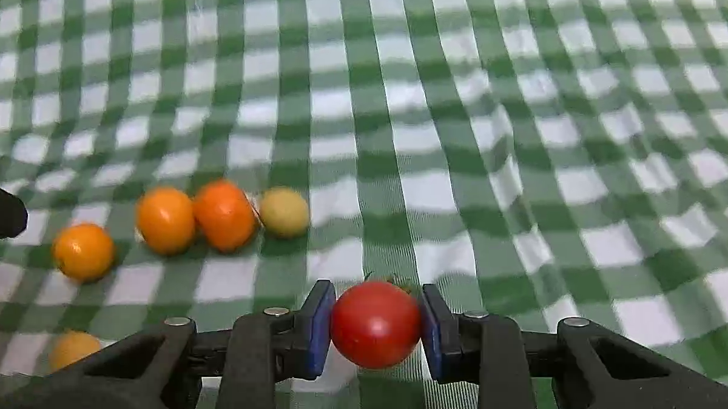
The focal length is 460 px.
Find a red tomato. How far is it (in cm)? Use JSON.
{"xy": [377, 321], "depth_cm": 12.0}
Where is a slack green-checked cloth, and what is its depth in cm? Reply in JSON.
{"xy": [545, 42], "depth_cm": 38.5}
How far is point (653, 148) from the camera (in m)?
0.29
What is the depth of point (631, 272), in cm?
21.2
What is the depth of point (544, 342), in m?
0.09
